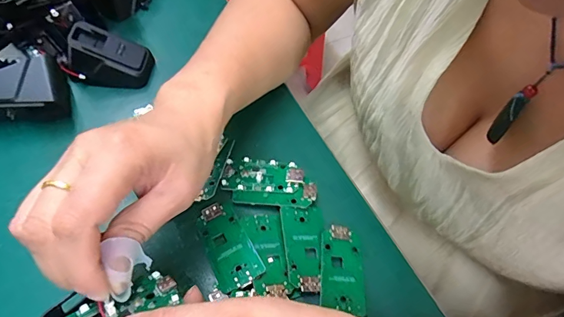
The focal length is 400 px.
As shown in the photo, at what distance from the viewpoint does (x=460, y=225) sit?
0.796 ft

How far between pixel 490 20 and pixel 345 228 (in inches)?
6.57

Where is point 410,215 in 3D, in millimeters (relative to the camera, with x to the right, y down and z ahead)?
(102, 45, 317)

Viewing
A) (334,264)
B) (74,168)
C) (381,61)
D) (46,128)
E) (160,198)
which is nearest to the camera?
(74,168)

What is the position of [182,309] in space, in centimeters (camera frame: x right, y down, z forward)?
(-4.2, 6.5, 17.0)

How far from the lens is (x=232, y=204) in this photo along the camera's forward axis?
0.297 m

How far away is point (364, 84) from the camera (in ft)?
0.898

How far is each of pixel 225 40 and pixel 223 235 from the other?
0.141 m

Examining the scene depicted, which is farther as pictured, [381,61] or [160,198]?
[381,61]

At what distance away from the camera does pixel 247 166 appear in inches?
12.56

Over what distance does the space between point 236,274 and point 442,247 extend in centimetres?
16.0

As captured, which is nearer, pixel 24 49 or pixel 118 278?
pixel 118 278

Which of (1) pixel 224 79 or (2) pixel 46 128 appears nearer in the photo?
(1) pixel 224 79

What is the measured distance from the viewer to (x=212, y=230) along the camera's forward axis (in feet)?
0.937

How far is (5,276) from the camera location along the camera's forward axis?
0.266 metres

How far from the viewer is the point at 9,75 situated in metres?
0.302

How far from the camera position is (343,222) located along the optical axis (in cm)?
29.9

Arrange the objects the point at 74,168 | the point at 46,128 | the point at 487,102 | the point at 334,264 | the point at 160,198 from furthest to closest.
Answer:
1. the point at 46,128
2. the point at 334,264
3. the point at 487,102
4. the point at 160,198
5. the point at 74,168

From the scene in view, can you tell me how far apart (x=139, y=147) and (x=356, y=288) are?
17.5 cm

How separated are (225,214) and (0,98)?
191mm

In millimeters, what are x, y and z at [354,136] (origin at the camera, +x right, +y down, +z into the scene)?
(65, -20, 353)

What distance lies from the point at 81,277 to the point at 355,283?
177mm

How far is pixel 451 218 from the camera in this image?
245 mm
